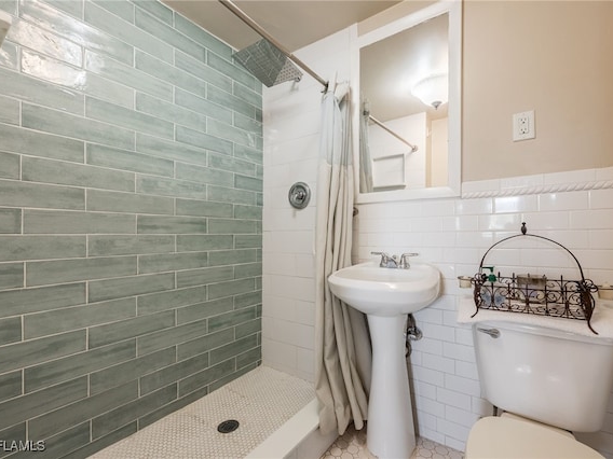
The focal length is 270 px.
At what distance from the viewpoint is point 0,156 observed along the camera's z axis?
3.27 ft

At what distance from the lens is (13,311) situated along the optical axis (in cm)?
101

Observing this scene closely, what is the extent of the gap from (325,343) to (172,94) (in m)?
1.49

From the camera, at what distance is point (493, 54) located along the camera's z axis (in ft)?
3.81

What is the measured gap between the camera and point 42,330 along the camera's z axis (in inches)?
42.1

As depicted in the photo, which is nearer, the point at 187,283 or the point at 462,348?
the point at 462,348

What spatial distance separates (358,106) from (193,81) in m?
0.94

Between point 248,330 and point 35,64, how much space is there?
5.37 ft

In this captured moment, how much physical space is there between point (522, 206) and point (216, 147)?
62.3 inches

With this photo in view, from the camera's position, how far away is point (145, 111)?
136cm

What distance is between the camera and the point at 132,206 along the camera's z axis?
131cm

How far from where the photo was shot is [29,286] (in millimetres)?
1043

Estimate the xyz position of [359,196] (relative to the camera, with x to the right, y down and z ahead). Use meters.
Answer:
(0.30, -0.18, 1.53)

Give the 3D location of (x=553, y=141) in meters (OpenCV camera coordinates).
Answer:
(0.97, -0.35, 1.04)

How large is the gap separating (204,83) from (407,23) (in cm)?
115

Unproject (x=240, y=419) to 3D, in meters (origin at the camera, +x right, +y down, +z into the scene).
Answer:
(-0.33, 0.96, 1.39)

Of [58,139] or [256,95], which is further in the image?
[256,95]

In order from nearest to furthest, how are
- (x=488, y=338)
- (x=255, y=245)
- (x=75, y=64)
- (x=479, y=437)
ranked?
(x=479, y=437)
(x=488, y=338)
(x=75, y=64)
(x=255, y=245)

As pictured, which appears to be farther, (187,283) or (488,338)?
(187,283)

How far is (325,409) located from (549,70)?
1.69m

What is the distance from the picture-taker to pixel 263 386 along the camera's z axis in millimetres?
1684

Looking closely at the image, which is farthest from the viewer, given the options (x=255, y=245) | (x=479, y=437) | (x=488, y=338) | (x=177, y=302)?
(x=255, y=245)

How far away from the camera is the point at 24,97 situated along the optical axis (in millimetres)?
1042
